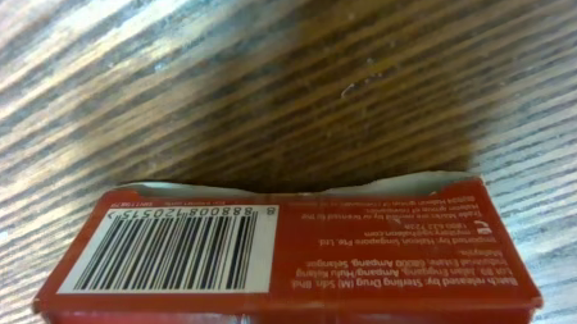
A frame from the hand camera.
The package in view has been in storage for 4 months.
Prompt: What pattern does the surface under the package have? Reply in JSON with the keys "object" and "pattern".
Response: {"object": "surface", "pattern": "wood grain streaks"}

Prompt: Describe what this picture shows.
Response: A red box with a white barcode label and small upside-down printed text sits on a streaky brown wood-grain surface.

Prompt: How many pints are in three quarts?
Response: Six pints

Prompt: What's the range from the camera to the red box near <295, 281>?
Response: 59 millimetres.

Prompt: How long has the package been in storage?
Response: 4 months

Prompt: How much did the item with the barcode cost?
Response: The photo doesn't show what it cost, so I can't tell.

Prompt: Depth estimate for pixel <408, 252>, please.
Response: 62 millimetres.

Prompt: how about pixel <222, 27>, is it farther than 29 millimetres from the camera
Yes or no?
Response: Yes.

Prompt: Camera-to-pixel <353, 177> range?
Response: 79 millimetres.

